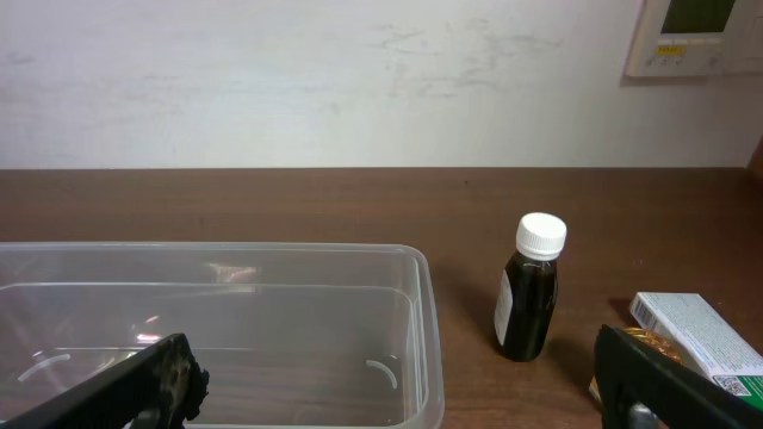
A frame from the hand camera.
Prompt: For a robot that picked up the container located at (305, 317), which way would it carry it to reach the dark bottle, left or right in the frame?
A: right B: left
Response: A

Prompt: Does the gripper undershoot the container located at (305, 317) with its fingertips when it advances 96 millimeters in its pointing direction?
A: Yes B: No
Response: A

